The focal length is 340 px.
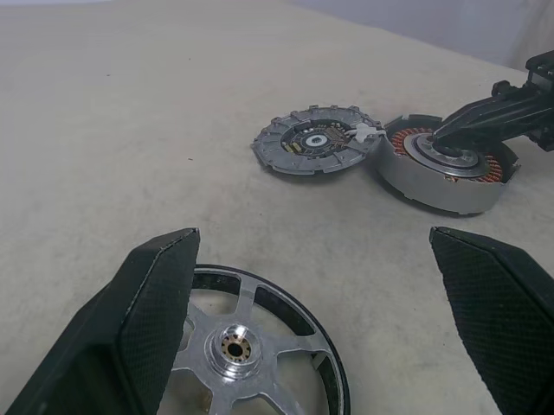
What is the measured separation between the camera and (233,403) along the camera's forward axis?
0.113 m

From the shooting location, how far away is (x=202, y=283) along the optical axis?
0.515 ft

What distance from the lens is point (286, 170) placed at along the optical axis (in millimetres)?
228

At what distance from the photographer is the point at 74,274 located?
0.549 feet

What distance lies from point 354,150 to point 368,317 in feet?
0.380

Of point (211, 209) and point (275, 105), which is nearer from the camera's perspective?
point (211, 209)

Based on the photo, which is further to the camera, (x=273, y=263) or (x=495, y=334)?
(x=273, y=263)

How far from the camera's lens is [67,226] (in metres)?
0.191

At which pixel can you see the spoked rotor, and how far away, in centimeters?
(252, 347), 12.7 centimeters

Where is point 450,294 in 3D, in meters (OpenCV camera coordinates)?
(0.047, 0.023, 0.092)

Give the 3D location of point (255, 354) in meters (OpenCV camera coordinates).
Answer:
(-0.007, 0.053, 0.125)

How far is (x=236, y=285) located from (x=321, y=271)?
0.048 m

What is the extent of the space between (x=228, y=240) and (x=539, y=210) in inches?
8.35

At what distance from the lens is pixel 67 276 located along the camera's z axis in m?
0.166

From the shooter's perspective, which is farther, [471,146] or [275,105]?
[275,105]

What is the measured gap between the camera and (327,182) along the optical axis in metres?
0.238

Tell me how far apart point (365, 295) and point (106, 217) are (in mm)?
150

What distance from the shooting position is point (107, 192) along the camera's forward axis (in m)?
0.214
